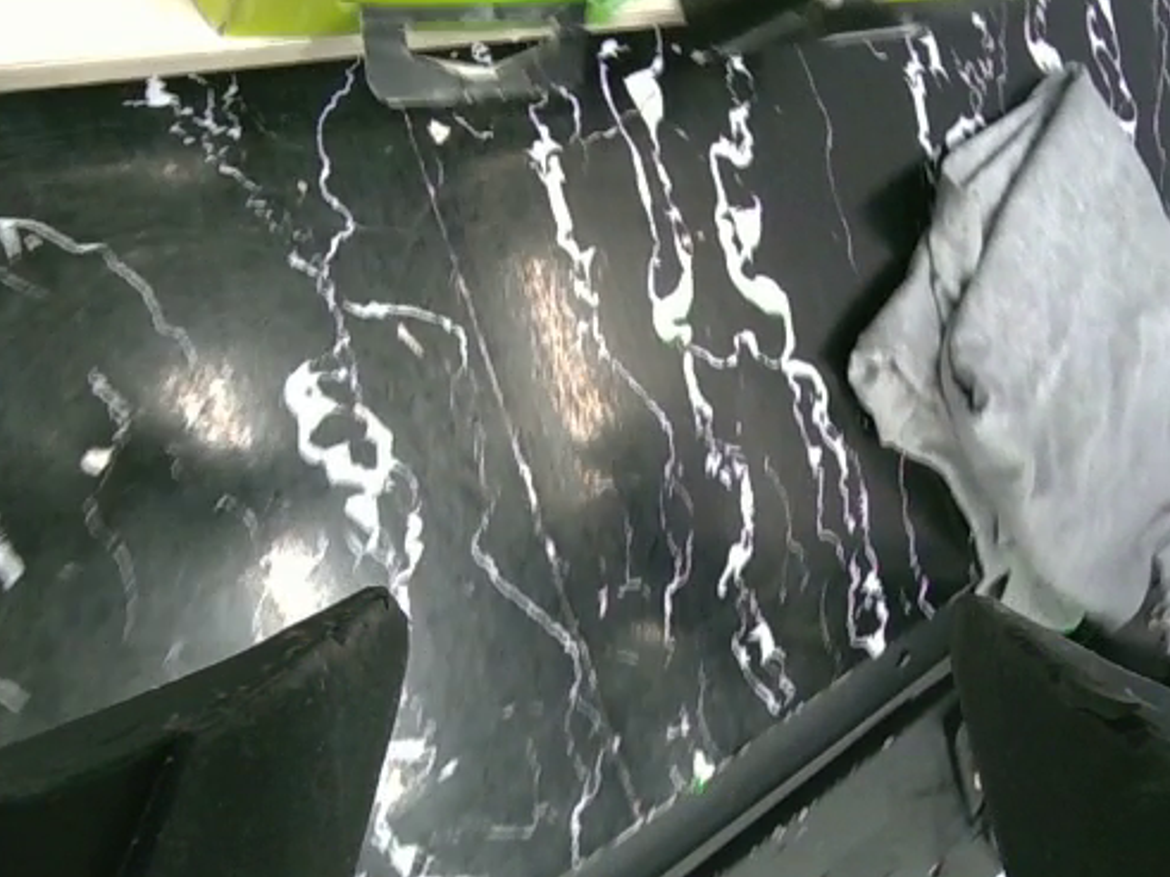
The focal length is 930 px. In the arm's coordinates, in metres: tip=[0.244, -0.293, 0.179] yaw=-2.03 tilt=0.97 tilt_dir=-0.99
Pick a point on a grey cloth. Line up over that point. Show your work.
Grey cloth: pixel (1044, 363)
Spot straight below the gripper: (361, 522)
Gap right in the image ≈ 0.310 m
Gap up in the image ≈ 0.063 m
Image right, in the arm's axes = (cos(yaw), sin(yaw)) = (cos(-2.03), sin(-2.03)) = (-0.443, -0.896)
Image up, in the arm's axes = (-sin(yaw), cos(yaw)) = (0.896, -0.443)
Move = gap right × image right + gap up × image up = 0.310 × (-0.443, -0.896) + 0.063 × (0.896, -0.443) = (-0.081, -0.306) m
Goal = tip + move = (0.244, -0.293) + (-0.081, -0.306) = (0.163, -0.599) m
Length of the move = √((-0.081)² + (-0.306)²) = 0.317 m
Lined up before moving (within 0.02 m)? 0.317 ≥ 0.02, so no
